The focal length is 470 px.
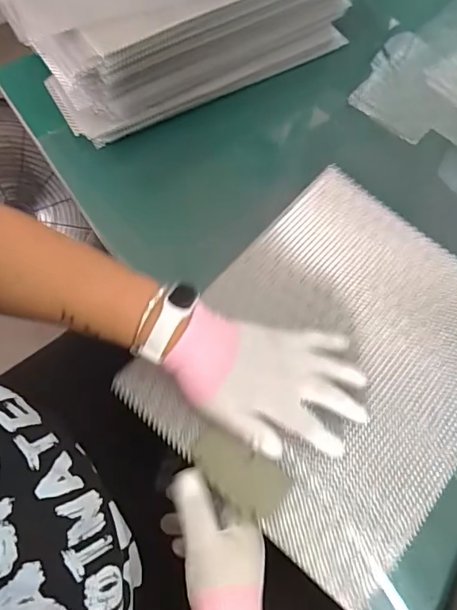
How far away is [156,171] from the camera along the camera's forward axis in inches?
25.31

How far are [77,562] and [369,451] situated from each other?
254 millimetres

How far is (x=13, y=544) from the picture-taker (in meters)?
0.266

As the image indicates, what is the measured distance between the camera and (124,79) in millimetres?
477

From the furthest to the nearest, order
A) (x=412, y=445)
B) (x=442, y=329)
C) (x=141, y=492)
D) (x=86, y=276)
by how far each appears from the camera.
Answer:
(x=141, y=492) > (x=442, y=329) > (x=412, y=445) > (x=86, y=276)

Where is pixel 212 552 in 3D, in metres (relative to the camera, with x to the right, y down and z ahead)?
(-0.012, 0.187, 0.358)

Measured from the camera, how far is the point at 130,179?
641mm

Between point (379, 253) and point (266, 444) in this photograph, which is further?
point (379, 253)

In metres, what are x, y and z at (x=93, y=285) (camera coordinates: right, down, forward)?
(-0.106, -0.015, 0.372)

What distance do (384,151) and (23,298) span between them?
0.965 meters

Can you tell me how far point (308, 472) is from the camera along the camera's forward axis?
0.402 metres

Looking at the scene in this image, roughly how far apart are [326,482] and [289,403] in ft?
0.237

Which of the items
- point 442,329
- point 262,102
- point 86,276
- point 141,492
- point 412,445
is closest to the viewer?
point 86,276

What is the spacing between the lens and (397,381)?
447 millimetres

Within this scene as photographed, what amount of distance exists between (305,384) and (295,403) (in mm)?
19

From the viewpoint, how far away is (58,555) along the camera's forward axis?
0.910ft

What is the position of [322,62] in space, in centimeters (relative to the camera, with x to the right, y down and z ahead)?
(12.2, -31.5, 61.6)

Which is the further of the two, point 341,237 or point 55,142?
point 55,142

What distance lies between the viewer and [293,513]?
393 mm

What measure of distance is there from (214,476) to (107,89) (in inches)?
15.21

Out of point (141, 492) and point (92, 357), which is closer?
point (141, 492)

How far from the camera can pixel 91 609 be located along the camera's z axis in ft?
0.869

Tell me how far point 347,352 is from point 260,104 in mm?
377
